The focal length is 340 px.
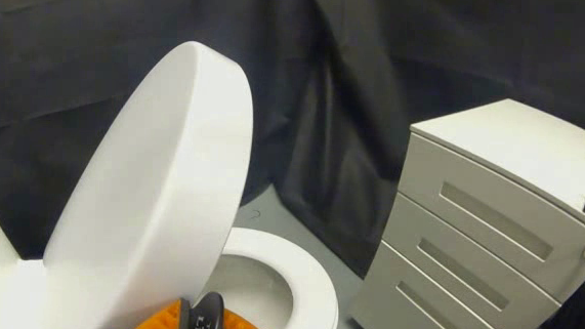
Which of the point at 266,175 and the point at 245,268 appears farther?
the point at 266,175

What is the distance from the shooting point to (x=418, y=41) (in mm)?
914

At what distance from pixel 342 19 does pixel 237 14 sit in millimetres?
364

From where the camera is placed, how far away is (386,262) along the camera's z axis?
0.613 metres

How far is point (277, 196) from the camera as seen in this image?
129.0 cm

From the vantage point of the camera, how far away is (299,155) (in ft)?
4.176

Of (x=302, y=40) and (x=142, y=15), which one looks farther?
(x=302, y=40)

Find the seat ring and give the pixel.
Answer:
[302,296]

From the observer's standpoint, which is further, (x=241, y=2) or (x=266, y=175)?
(x=266, y=175)

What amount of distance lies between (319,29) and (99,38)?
0.748 meters

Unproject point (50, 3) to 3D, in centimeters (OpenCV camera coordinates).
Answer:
(-64.5, -54.5, 66.5)

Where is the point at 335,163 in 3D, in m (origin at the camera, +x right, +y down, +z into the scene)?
(0.158, -0.004, 1.213)

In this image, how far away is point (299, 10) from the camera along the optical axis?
3.705 ft

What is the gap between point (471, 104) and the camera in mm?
856

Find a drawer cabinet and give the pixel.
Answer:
(492,236)

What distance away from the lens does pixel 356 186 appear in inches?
47.23

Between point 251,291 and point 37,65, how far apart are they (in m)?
0.880

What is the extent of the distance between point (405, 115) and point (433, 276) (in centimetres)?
65.8

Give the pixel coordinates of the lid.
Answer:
[153, 193]

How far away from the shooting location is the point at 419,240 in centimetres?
53.6
